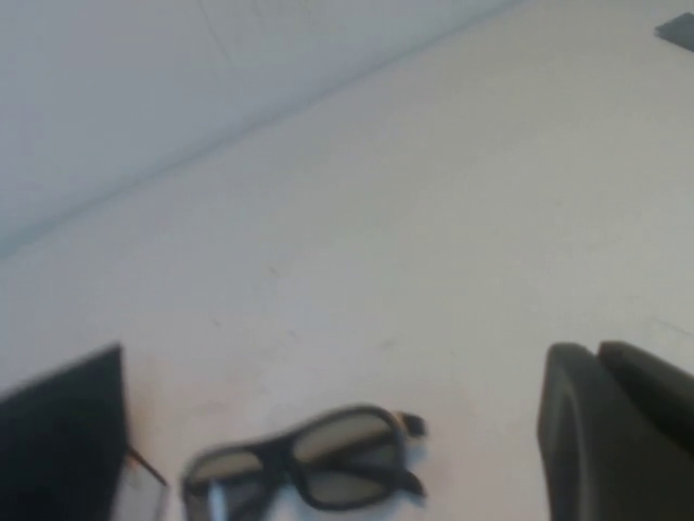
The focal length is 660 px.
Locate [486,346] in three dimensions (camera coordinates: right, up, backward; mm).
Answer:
(84, -43, -390)

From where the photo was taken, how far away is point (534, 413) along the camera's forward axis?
0.348 m

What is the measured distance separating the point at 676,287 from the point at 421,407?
156 mm

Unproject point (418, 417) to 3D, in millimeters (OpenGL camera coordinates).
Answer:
(41, -80, -370)

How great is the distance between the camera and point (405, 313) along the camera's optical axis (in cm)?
43.4

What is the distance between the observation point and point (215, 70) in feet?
2.007

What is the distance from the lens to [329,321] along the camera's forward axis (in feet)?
1.498

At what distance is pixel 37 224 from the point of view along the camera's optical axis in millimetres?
663

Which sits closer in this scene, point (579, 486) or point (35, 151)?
point (579, 486)

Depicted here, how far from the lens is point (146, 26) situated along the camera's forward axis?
57.9 centimetres

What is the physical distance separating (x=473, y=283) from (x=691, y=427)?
1.132ft

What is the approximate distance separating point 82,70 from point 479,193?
0.368 metres

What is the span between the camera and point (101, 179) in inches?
25.78

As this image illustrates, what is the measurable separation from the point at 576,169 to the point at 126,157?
1.382ft

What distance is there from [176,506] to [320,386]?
0.359 feet

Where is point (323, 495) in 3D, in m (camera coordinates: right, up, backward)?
(-0.011, -0.117, -0.350)

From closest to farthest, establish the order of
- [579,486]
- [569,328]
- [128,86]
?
[579,486] < [569,328] < [128,86]

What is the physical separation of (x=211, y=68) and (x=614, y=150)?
1.178 ft

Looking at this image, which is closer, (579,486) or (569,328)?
(579,486)

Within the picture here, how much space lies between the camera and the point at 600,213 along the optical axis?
1.408 ft

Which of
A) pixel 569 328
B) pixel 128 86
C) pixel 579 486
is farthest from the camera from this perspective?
pixel 128 86

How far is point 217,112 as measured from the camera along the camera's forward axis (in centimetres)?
63.9

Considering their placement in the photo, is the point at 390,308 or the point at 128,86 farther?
the point at 128,86
